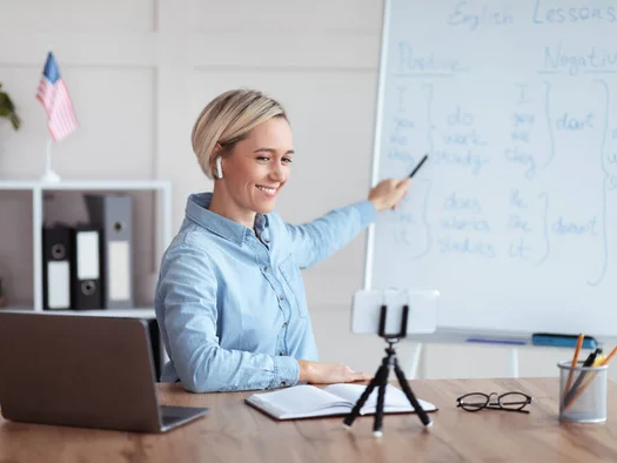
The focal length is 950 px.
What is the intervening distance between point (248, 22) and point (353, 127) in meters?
0.54

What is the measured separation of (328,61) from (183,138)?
60 centimetres

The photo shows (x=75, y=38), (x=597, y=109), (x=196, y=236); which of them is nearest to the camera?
(x=196, y=236)

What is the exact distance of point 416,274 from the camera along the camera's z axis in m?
2.60

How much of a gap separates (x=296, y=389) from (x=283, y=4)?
207cm

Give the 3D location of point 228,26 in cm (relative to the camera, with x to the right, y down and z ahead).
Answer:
(-29, -75, 347)

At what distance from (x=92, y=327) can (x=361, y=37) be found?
7.43 feet

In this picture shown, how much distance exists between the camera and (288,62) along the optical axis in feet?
11.4

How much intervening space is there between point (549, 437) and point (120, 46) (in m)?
2.38

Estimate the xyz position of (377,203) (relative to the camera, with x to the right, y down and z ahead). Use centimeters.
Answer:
(19, -8, 261)

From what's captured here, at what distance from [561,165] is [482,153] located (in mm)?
206

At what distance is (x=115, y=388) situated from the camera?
4.92 feet

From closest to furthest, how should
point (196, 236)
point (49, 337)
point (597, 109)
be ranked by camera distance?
point (49, 337) < point (196, 236) < point (597, 109)

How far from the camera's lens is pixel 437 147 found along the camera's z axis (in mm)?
2590

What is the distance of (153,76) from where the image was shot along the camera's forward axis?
3.45m

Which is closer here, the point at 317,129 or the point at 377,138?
the point at 377,138

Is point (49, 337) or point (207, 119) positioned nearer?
point (49, 337)

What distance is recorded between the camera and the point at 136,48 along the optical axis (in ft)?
11.2

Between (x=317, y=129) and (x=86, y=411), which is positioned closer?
(x=86, y=411)

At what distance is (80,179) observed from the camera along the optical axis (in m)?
3.45

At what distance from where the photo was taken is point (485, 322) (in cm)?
254

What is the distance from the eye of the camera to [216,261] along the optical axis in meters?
2.08

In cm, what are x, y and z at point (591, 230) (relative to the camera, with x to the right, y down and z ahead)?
(73, 0, 247)
